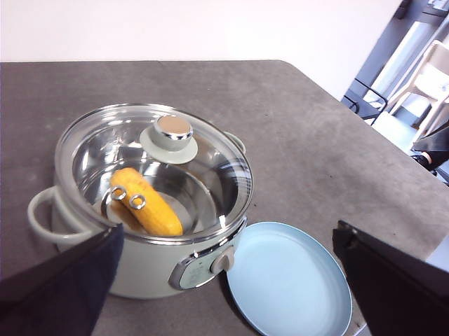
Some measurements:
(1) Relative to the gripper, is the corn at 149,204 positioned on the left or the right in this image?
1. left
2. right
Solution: 1
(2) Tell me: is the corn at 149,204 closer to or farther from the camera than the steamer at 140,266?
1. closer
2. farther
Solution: 2
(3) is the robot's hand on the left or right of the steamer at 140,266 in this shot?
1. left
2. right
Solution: 2
